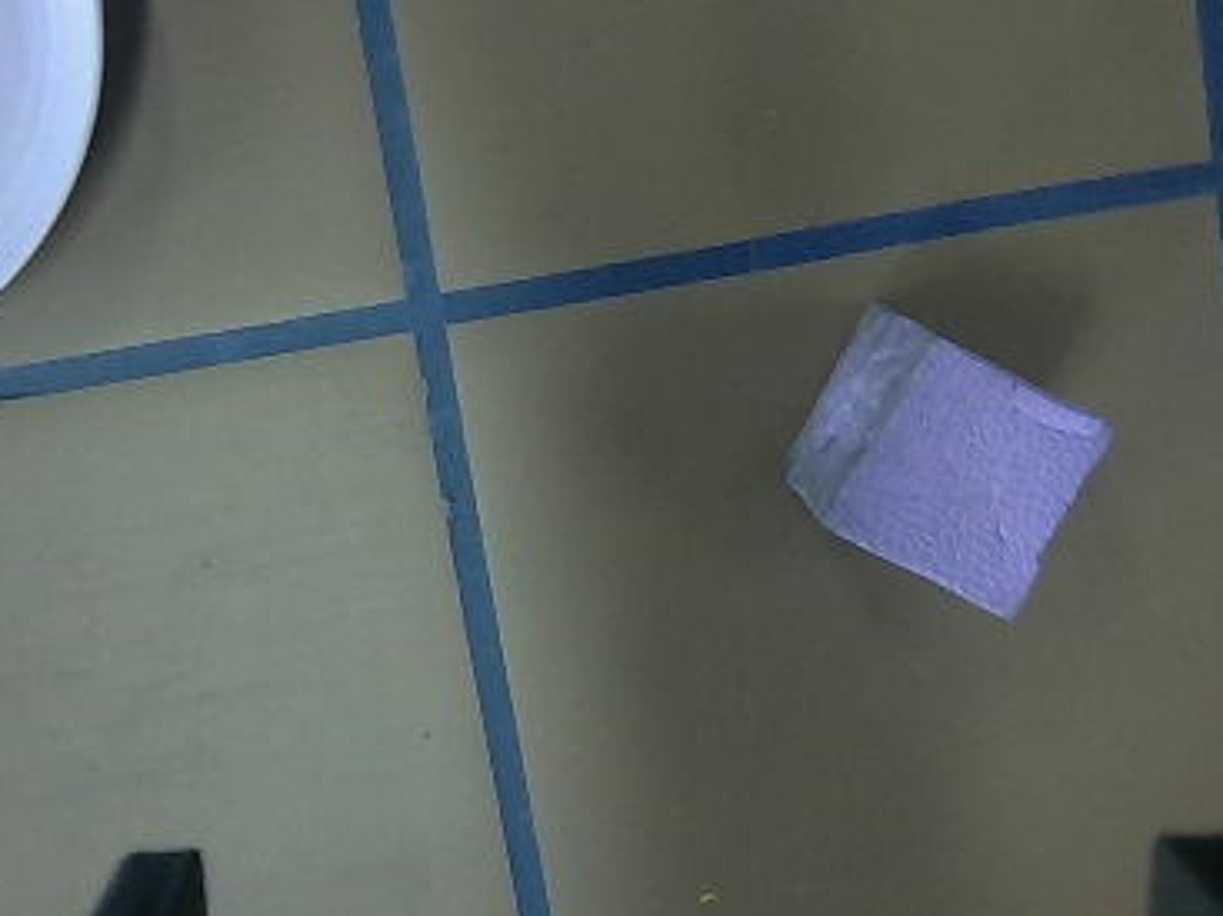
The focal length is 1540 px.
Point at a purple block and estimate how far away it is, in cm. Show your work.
Position in the image: (931, 461)
Endpoints: (822, 400), (1057, 524)
Span in the image = √((1057 - 822)² + (524 - 400)²) = 266 px
Real span ≈ 7.5 cm
Distance from the camera = focal length × real span / span in the image = 1540 × 7.5 / 266 = 43.4 cm
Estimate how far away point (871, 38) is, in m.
0.447
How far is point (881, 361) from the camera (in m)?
0.425
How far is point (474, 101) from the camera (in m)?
0.449
